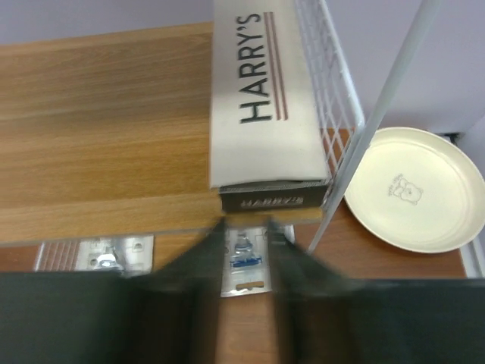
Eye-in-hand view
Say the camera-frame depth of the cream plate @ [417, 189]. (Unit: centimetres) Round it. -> 44
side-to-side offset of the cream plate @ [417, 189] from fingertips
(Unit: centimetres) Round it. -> 25 to the right
